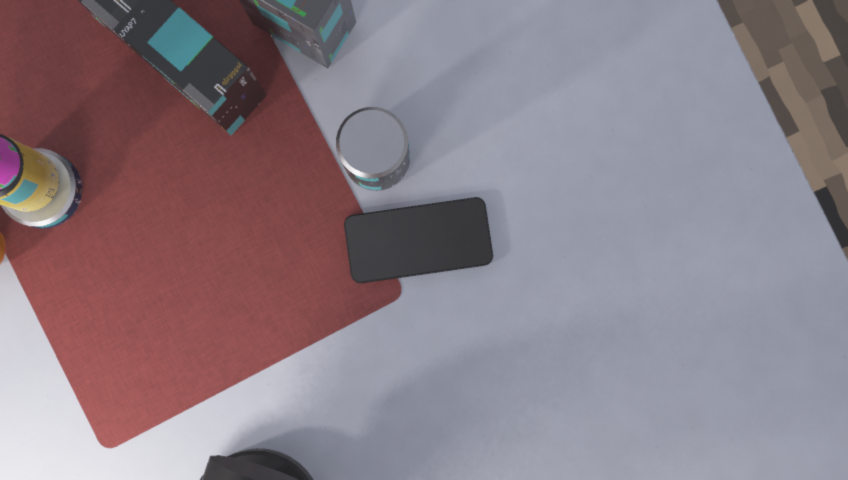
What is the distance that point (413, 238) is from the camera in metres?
1.334

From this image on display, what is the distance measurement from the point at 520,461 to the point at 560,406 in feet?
0.242

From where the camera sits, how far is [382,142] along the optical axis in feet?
4.073

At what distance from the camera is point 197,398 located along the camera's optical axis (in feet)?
4.362

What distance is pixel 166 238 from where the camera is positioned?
134.5cm

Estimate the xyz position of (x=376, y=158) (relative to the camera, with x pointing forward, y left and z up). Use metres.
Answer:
(1.240, 0.048, 0.083)

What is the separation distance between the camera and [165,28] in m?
1.221

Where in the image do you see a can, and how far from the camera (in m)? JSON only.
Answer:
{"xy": [373, 148], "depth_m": 1.241}

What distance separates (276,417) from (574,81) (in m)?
0.496

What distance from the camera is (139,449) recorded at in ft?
4.352

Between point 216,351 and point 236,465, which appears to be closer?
point 236,465

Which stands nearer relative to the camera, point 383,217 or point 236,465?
point 236,465

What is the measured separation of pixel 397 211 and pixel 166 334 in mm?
287

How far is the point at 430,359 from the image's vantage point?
133.2 centimetres

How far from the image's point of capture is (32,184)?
1234 mm

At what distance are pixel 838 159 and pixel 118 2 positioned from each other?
4.422 ft

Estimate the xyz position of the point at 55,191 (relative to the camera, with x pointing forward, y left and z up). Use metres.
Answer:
(1.306, 0.395, 0.052)
